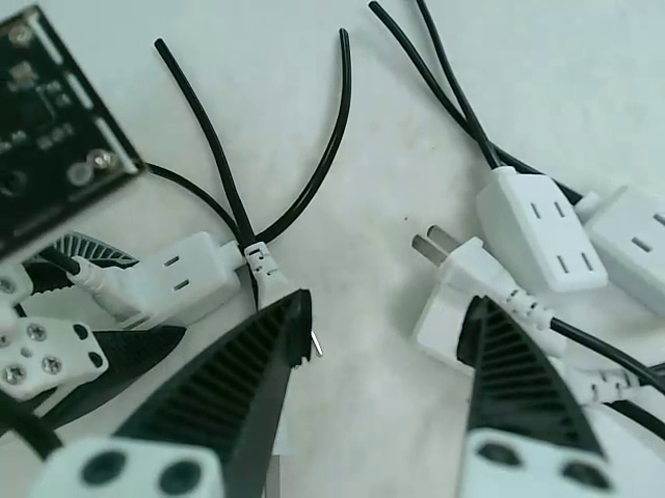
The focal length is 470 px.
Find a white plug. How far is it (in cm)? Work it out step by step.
Pixel: (532, 227)
Edge pixels: (498, 168), (565, 291)
Span in the image = √((565 − 498)² + (291 − 168)²) = 140 px
Physical span ≈ 5.3 cm
Distance = focal length × physical span / span in the image = 470 × 5.3 / 140 = 17.8 cm
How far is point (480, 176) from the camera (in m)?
0.20
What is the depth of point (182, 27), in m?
0.24
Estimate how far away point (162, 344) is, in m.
0.18
